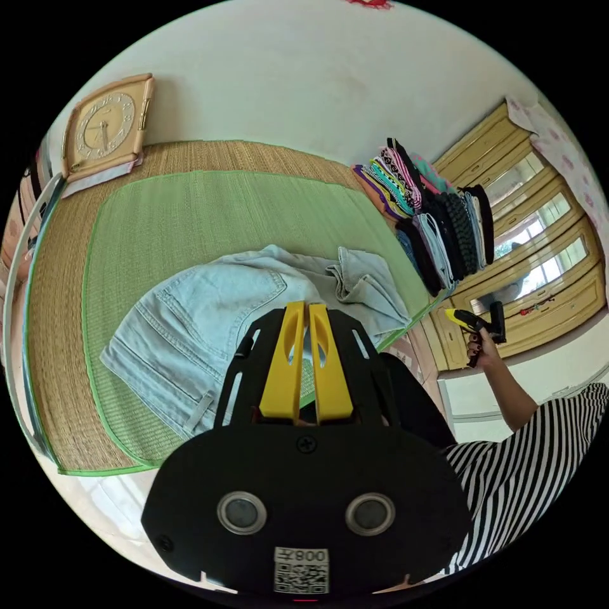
1. What's the depth to the surface at (436, 209), in inches? Just the number.
26.3
2. Estimate how far from the lens the surface at (363, 411) is. Report lengths in inches. Just the number.
2.4
3. Compute the depth of the surface at (445, 330) in camera coordinates. Report lengths in inches. Just the number.
59.5
